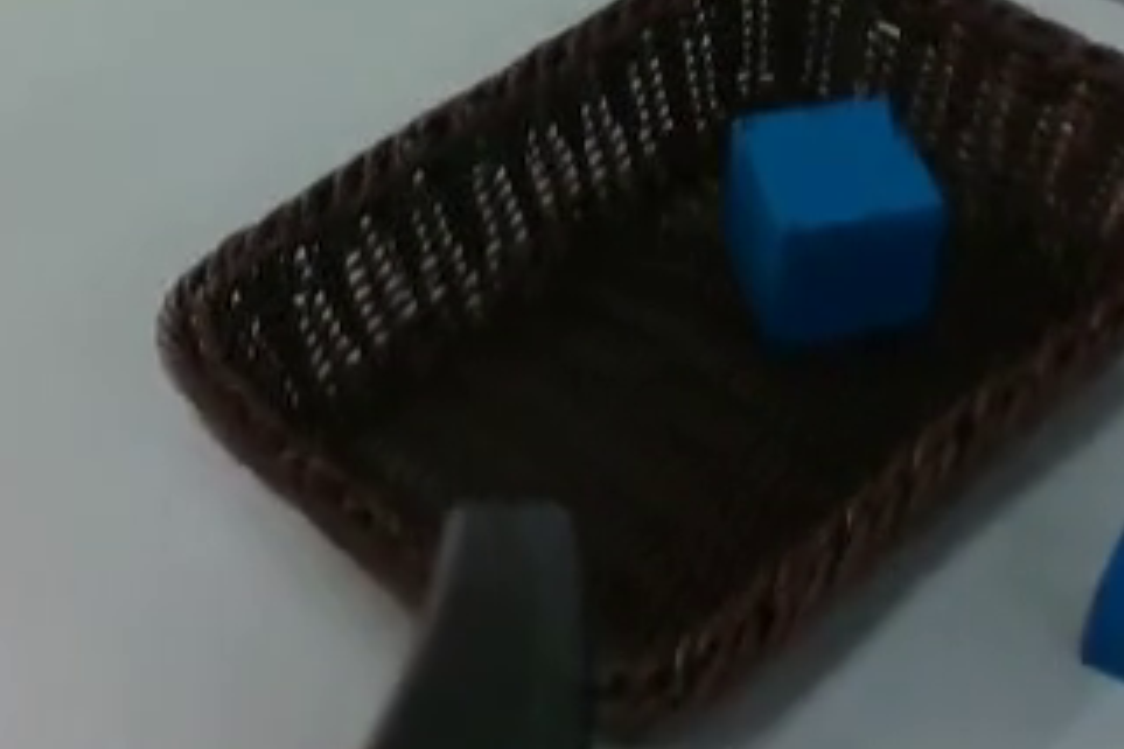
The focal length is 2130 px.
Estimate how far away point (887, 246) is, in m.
0.615
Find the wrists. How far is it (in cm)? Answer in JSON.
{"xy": [484, 712], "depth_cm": 8.9}
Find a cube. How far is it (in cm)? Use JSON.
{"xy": [831, 215], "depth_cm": 60.6}
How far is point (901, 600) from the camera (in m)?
0.585
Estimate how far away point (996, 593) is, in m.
0.587
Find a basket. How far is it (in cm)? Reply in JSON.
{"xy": [481, 110], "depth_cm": 64.4}
